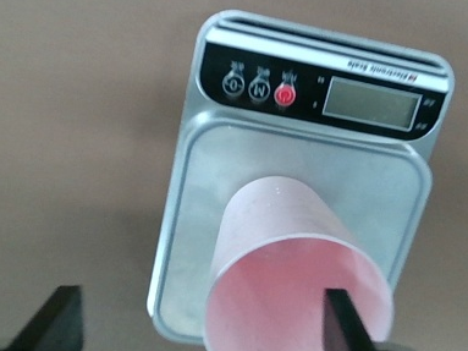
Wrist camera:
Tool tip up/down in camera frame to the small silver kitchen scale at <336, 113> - up
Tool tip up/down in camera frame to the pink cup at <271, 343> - down
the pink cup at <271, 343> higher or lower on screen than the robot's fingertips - lower
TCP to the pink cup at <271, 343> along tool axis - 4.1 centimeters
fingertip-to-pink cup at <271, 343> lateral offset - right 2.7 centimeters
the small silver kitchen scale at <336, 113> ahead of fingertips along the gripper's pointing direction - 11.2 centimeters
